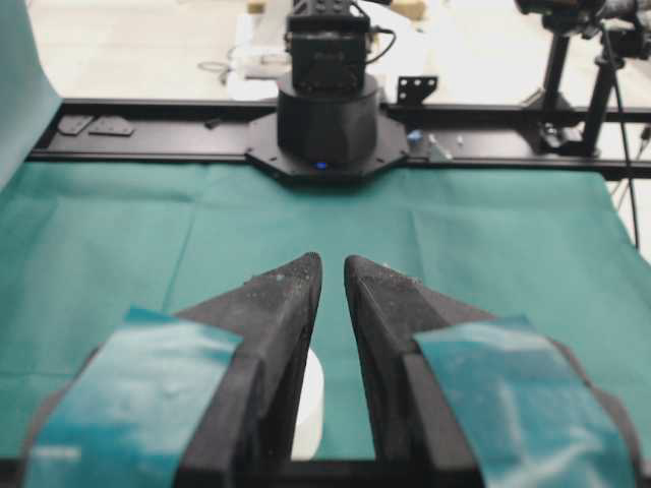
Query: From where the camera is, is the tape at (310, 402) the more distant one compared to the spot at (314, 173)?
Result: No
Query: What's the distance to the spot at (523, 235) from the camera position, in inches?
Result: 27.5 in, roughly.
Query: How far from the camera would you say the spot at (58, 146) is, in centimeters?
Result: Estimated at 87.2 cm.
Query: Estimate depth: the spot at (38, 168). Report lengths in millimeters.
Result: I'd estimate 813 mm.
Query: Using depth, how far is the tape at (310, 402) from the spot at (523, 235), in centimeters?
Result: Around 36.4 cm, point to point.
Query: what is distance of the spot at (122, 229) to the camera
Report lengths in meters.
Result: About 0.702 m.
